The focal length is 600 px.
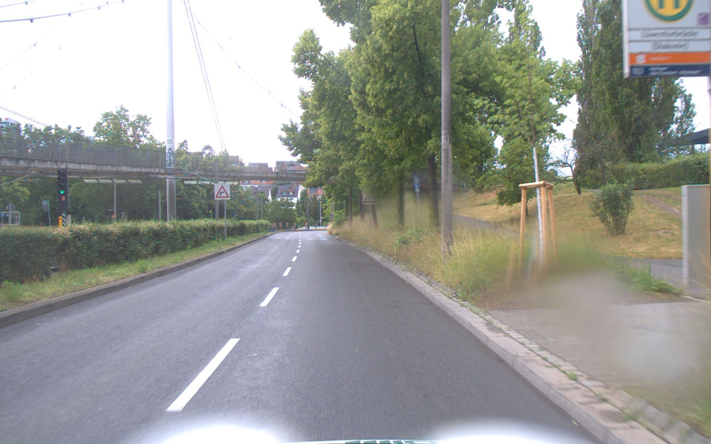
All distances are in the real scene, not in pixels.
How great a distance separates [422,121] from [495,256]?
17.5ft

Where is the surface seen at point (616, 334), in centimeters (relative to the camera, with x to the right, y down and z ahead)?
(303, 132, 710)

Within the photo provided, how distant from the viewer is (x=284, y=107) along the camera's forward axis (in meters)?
52.4

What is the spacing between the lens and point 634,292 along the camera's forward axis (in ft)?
33.6

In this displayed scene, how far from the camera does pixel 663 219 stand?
76.9 ft

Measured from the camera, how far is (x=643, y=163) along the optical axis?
1714 inches

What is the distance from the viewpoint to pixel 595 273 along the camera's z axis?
11.4 m

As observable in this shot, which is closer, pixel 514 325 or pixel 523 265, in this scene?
pixel 514 325

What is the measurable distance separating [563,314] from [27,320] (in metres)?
7.80

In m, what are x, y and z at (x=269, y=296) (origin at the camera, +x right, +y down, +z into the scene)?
(-1.84, 1.49, 11.91)

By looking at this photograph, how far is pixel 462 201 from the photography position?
5654 centimetres

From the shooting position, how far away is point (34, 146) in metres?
27.8

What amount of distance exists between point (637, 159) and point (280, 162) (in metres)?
29.7

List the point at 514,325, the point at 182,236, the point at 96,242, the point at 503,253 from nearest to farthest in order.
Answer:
the point at 514,325 < the point at 503,253 < the point at 96,242 < the point at 182,236

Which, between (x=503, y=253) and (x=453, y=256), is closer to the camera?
(x=453, y=256)

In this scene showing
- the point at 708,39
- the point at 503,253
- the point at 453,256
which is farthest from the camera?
the point at 503,253

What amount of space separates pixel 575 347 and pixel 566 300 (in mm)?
3489

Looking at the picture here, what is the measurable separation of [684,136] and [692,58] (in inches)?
1890

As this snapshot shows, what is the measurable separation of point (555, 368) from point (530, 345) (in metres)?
1.02

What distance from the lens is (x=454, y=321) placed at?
9265 mm

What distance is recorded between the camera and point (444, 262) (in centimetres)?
1408

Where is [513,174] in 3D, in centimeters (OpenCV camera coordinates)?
(819, -224, 3219)

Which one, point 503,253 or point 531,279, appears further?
point 503,253
